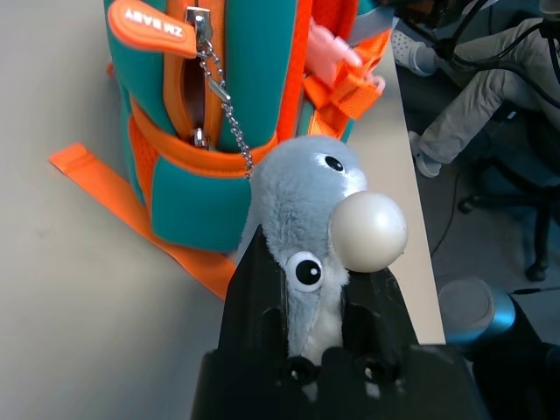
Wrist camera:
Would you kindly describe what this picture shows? A black gripper is reaching around a grey plush toy that hangs from a colourful bag lying on a pale tabletop, with part of a seated person visible beyond the table's edge.
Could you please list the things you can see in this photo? I can see a teal and orange backpack, a grey plush toy on a chain, a black gripper, a pale tabletop, a person's legs, a chair base and some cables.
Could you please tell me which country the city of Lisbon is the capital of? Portugal
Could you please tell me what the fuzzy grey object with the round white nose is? It is a plush toy attached to a ball chain.
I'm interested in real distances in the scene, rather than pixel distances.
Can you estimate how far pixel (163, 370) is from pixel (440, 136)? 1534 mm
Tell me the distance between the camera and pixel (169, 227). 205 mm
